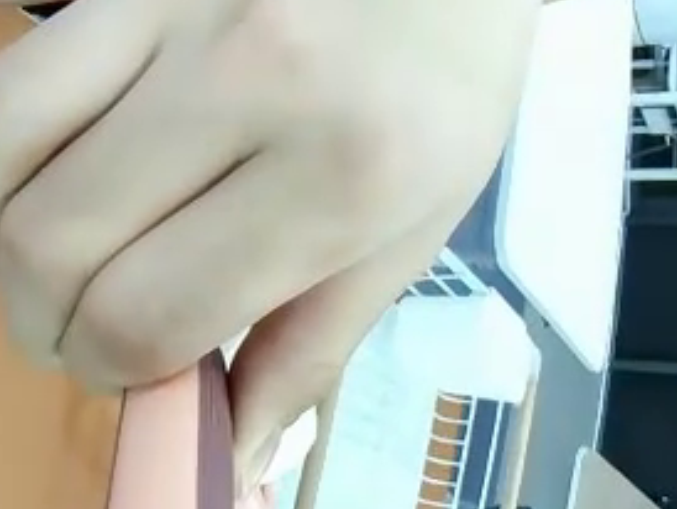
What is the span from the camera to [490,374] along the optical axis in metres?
0.879

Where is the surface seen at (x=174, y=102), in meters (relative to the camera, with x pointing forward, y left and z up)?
(0.161, 0.030, 0.028)

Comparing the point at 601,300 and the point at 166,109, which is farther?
the point at 601,300

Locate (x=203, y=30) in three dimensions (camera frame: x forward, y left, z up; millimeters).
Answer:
(163, 24, 42)

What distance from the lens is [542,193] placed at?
4.167 ft

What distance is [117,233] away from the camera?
0.544 ft

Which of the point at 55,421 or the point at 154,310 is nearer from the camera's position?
the point at 154,310

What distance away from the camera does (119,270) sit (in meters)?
0.165

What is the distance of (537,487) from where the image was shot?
12.893ft

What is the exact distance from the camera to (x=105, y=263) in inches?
6.60

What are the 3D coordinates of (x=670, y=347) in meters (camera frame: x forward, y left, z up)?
(4.837, -1.888, -0.502)

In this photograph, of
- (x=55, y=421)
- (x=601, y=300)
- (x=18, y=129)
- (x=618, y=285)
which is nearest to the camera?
(x=18, y=129)

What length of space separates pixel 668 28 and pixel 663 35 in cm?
4.0

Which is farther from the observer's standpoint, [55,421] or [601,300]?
[601,300]

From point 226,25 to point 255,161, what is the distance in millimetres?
26

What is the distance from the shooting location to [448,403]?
1.105 metres

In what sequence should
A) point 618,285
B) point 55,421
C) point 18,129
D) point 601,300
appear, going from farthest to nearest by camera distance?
point 618,285 → point 601,300 → point 55,421 → point 18,129

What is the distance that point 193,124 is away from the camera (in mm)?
161

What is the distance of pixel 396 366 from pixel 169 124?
842 mm

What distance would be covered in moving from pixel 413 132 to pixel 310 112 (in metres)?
0.020

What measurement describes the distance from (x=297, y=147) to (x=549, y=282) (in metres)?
1.187

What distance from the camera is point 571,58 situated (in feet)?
4.676

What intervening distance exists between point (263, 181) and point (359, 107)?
0.073ft
